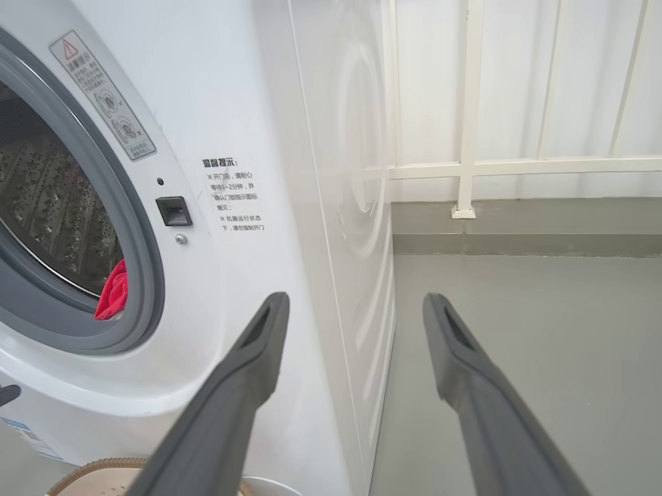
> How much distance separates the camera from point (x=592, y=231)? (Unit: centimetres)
93.4 cm
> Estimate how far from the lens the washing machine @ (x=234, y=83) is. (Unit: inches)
7.1 in
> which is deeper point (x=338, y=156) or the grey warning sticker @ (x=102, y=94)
Point (x=338, y=156)
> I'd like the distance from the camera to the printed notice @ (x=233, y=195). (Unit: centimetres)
21.1 cm
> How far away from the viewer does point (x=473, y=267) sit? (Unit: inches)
39.2 in
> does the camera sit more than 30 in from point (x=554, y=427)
No
